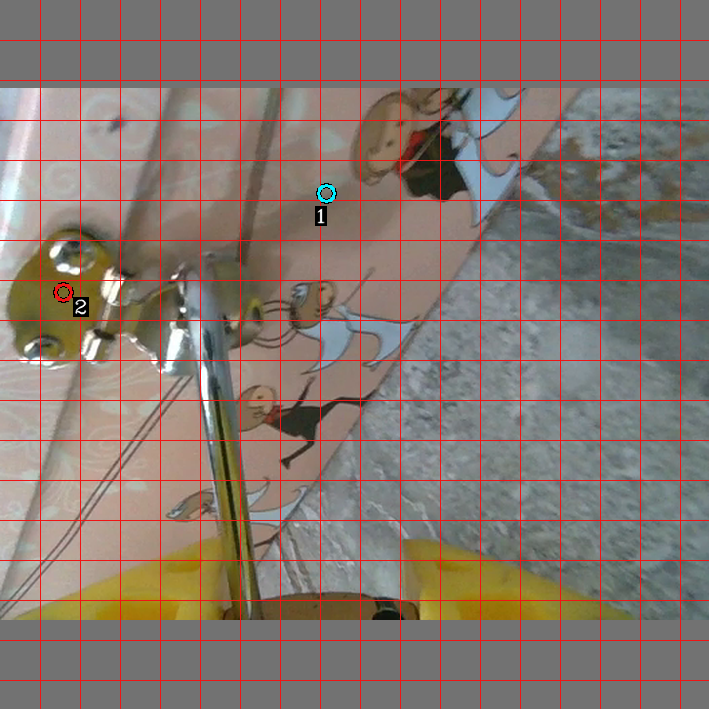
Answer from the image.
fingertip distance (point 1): 65 mm.
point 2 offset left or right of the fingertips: 37 mm left.
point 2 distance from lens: 76 mm.
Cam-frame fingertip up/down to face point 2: Up.
